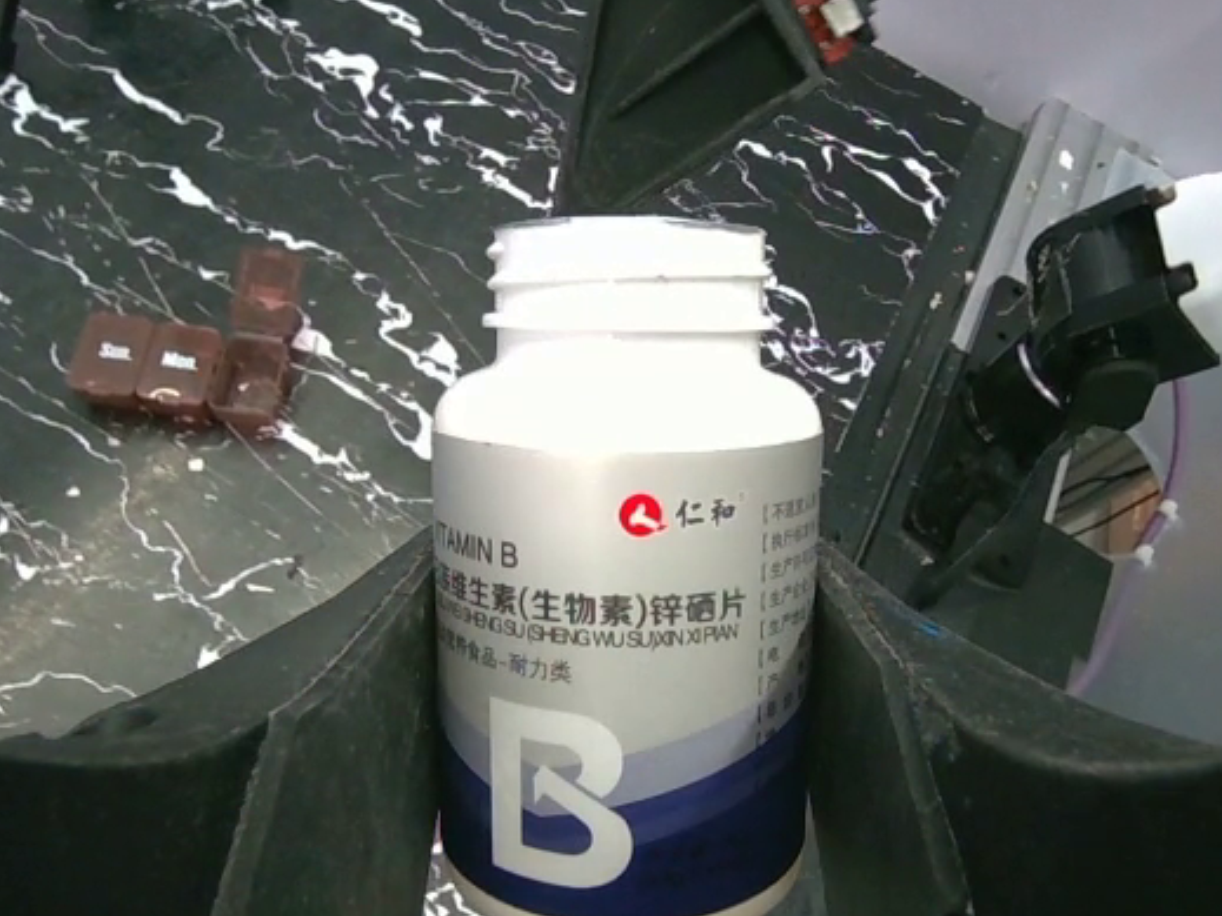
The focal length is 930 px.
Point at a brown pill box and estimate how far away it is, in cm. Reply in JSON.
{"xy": [114, 349], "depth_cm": 39.6}
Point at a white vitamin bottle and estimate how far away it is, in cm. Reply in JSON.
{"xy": [632, 469], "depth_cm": 9.9}
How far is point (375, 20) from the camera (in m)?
0.55
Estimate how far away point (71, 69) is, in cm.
48.4
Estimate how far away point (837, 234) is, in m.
0.56
